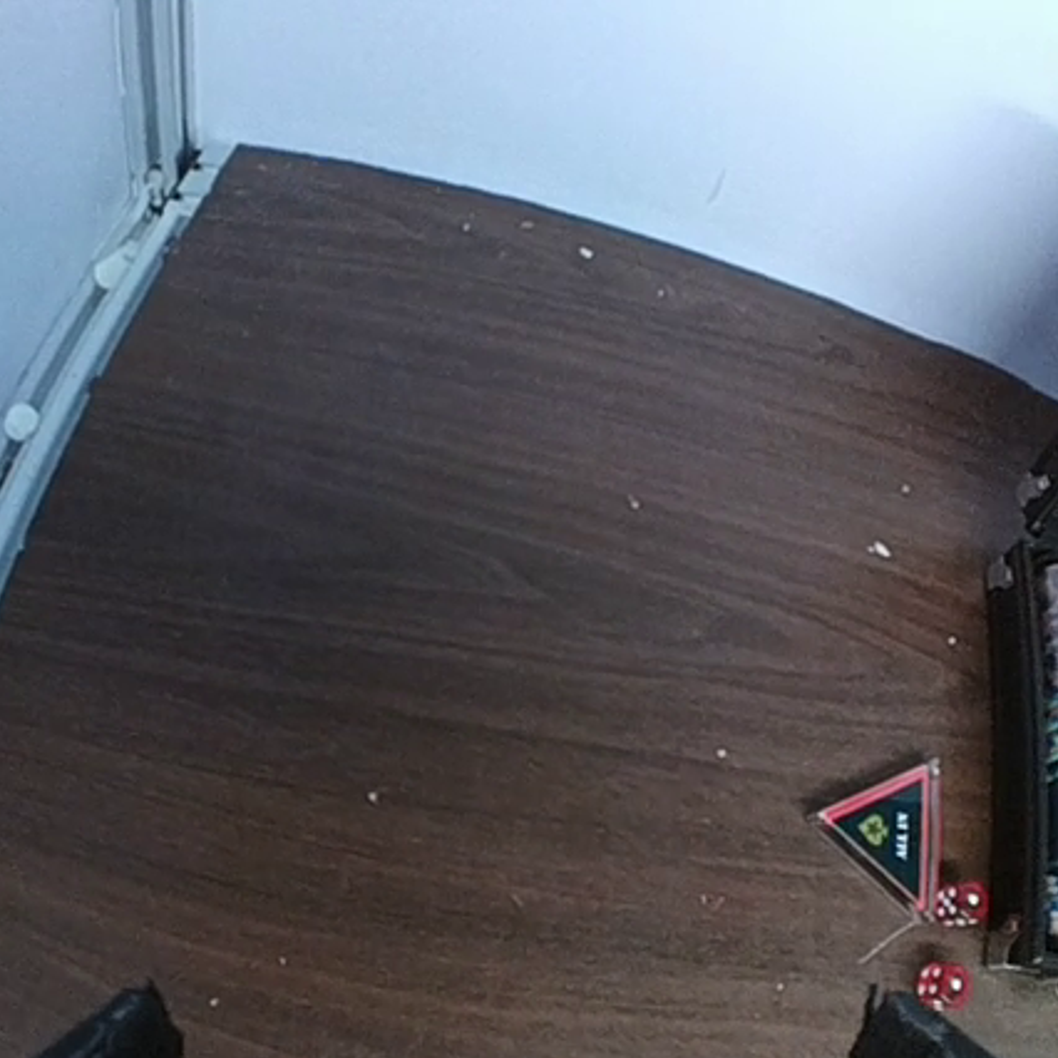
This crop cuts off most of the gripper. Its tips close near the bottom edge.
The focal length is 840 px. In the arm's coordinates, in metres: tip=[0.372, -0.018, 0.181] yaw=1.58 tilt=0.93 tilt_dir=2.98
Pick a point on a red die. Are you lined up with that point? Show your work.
Red die: pixel (942, 979)
Where the gripper would land, going straight down: (396, 1030)
Offset right in the picture ≈ 0.206 m
Offset up in the picture ≈ 0.007 m
Picture right, in the arm's axes = (cos(yaw), sin(yaw)) = (cos(1.58), sin(1.58)) = (-0.009, 1.000)
Picture up, in the arm's axes = (-sin(yaw), cos(yaw)) = (-1.000, -0.009)
Move = offset right × picture right + offset up × picture up = 0.206 × (-0.009, 1.000) + 0.007 × (-1.000, -0.009) = (-0.009, 0.206) m
Goal = tip + move = (0.372, -0.018) + (-0.009, 0.206) = (0.363, 0.188) m
Length of the move = √((-0.009)² + 0.206²) = 0.206 m
Lined up (within 0.02 m)? 0.206 ≥ 0.02, so no
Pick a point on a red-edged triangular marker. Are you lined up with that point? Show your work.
Red-edged triangular marker: pixel (887, 828)
Where the gripper would land, going straight down: (396, 1030)
Offset right in the picture ≈ 0.191 m
Offset up in the picture ≈ 0.071 m
Picture right, in the arm's axes = (cos(yaw), sin(yaw)) = (cos(1.58), sin(1.58)) = (-0.009, 1.000)
Picture up, in the arm's axes = (-sin(yaw), cos(yaw)) = (-1.000, -0.009)
Move = offset right × picture right + offset up × picture up = 0.191 × (-0.009, 1.000) + 0.071 × (-1.000, -0.009) = (-0.073, 0.190) m
Goal = tip + move = (0.372, -0.018) + (-0.073, 0.190) = (0.299, 0.172) m
Length of the move = √((-0.073)² + 0.190²) = 0.204 m
Lined up (within 0.02 m)? 0.204 ≥ 0.02, so no
